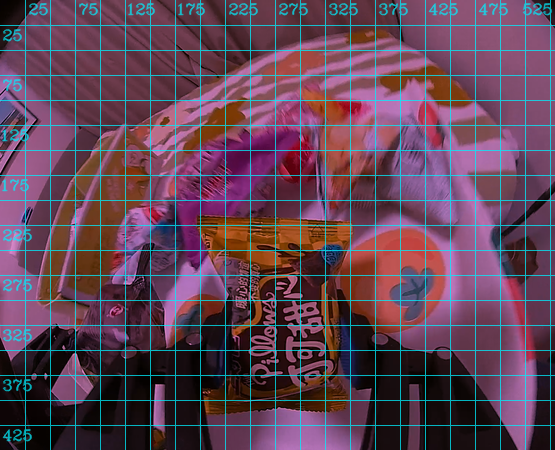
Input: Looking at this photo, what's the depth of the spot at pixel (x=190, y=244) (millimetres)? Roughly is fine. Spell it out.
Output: One hundred sixty-eight millimetres
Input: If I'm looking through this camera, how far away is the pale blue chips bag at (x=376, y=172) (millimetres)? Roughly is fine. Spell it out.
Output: One hundred twenty-eight millimetres
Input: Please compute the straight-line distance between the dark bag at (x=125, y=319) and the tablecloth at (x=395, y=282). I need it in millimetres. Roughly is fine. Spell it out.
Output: One hundred eighty-three millimetres
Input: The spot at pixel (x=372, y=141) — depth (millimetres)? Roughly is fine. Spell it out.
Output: One hundred twenty-six millimetres
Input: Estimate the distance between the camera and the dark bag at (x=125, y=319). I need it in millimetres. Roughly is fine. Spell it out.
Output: One hundred six millimetres
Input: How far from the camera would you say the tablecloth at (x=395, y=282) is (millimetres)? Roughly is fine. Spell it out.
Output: One hundred forty-four millimetres
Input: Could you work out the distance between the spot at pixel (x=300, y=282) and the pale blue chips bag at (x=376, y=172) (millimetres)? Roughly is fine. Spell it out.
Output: Eighty-three millimetres
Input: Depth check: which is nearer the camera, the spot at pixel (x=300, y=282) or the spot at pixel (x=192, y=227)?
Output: The spot at pixel (x=300, y=282)
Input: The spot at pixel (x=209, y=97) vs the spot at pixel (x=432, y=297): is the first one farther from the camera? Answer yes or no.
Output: Yes
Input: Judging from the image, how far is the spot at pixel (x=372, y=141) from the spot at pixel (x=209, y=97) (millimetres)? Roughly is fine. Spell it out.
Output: One thousand ninety millimetres
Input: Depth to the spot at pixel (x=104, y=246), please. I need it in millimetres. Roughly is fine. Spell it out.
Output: Two hundred twenty-eight millimetres
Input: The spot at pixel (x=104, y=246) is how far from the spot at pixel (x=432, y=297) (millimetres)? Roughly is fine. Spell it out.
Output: Three hundred forty-nine millimetres
